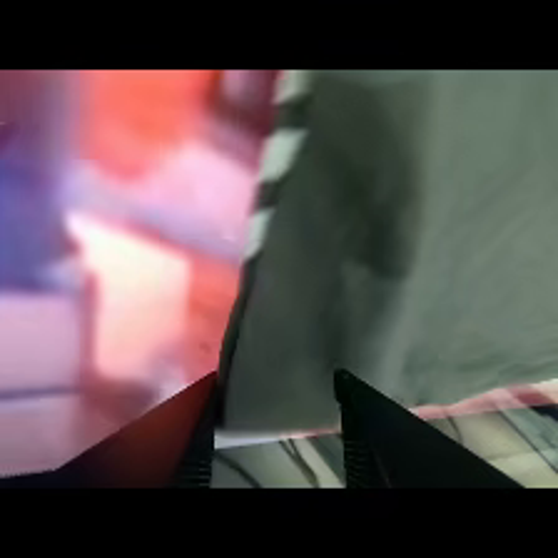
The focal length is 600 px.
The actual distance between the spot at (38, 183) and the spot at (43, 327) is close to 1.4in.
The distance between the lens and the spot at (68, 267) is 5.4in.
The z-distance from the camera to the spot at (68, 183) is 5.0in.
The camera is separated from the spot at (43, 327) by 5.6in.
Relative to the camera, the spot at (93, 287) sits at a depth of 5.6in.
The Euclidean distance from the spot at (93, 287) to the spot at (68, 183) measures 1.0in.
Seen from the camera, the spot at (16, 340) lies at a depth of 5.5in.
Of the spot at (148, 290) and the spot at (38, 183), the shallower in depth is the spot at (38, 183).
